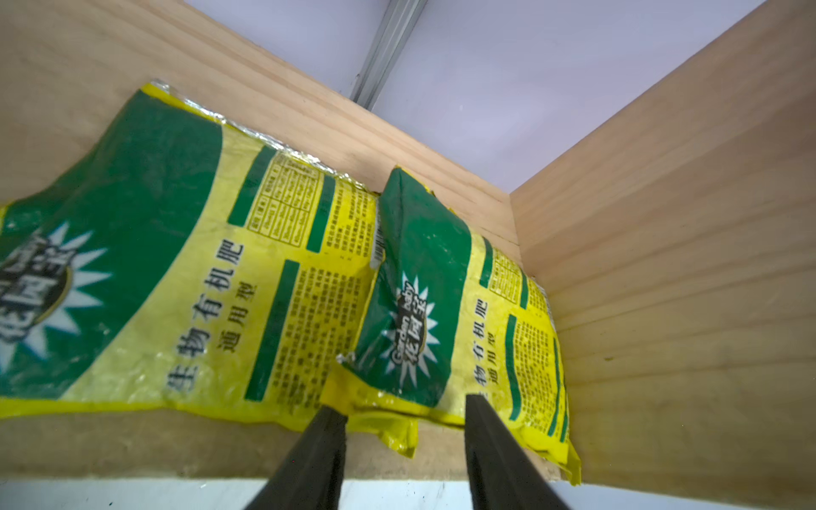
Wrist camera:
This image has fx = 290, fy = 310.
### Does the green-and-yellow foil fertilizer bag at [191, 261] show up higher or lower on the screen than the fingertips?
Higher.

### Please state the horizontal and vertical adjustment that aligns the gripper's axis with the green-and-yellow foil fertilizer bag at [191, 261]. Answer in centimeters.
Left 6.7 centimeters, then up 4.5 centimeters.

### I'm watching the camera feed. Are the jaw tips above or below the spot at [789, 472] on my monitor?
Above.

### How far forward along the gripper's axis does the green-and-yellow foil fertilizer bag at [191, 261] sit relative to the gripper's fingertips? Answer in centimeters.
1.5 centimeters.

